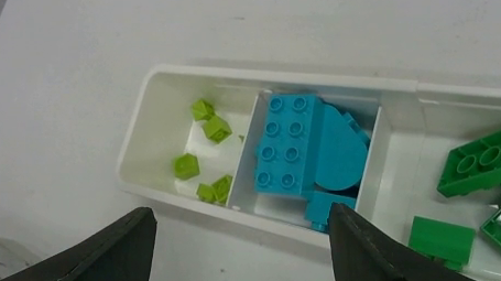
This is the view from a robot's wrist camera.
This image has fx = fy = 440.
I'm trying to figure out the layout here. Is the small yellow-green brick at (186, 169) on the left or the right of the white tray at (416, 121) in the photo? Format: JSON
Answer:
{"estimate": "left"}
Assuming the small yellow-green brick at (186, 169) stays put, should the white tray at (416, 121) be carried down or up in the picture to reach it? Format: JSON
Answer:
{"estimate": "down"}
